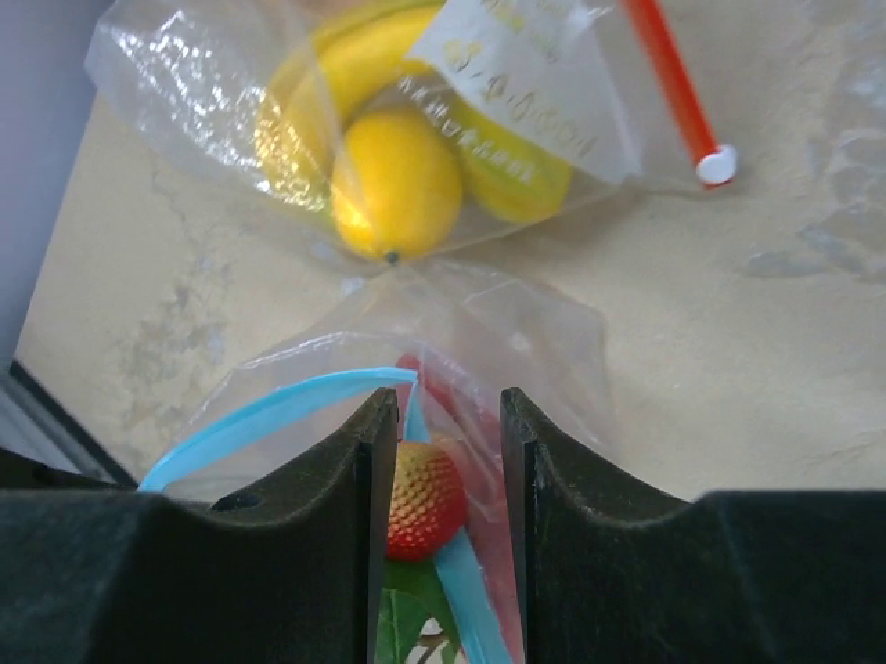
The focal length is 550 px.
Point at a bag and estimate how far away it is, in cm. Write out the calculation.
Pixel: (407, 127)
Opposite edges: (139, 131), (710, 131)
Size in pixels = 710 − 139 = 571 px
True size ≈ 26.6 cm
Distance from the camera = focal length × true size ÷ size in pixels = 550 × 26.6 ÷ 571 = 25.6 cm
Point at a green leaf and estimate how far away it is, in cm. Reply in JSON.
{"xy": [417, 580], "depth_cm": 15.5}
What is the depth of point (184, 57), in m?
0.233
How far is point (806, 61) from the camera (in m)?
0.258
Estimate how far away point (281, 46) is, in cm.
22.5
